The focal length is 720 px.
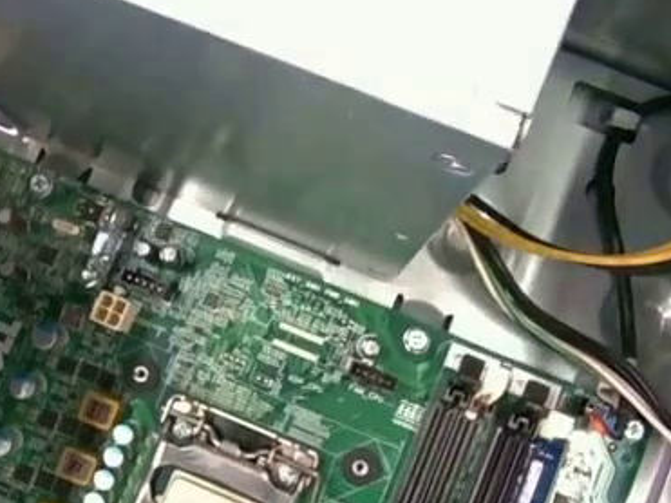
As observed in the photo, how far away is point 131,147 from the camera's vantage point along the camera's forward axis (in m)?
0.190

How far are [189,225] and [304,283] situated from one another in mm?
46

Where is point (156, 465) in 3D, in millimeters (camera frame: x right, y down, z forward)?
(-55, 66, 215)

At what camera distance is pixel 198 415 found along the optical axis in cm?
22.2

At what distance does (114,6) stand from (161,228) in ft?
0.459

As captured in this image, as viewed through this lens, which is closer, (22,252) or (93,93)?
(93,93)

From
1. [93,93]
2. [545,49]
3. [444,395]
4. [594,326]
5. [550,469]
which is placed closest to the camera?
[545,49]

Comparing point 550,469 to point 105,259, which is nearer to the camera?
point 550,469

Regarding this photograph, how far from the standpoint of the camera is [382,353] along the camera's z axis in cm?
22.9

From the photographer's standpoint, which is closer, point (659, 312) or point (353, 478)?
point (353, 478)

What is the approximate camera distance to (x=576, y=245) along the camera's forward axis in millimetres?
247

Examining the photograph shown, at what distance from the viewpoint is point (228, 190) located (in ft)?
0.642

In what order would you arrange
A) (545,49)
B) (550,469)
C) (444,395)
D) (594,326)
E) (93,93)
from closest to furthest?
(545,49) < (93,93) < (550,469) < (444,395) < (594,326)

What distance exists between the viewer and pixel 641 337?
0.243 meters

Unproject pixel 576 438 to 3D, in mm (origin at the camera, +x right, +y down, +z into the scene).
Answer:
(75, 59, 226)

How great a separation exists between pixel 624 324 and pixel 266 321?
0.387ft

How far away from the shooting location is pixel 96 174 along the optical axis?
244mm

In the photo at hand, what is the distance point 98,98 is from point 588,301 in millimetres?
171

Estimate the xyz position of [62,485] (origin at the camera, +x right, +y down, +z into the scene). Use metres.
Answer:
(-0.087, 0.074, 0.219)

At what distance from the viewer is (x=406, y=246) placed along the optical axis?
6.93 inches

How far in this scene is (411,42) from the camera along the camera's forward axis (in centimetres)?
9.4

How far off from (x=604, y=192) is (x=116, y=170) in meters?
0.166

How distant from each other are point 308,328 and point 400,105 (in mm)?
144
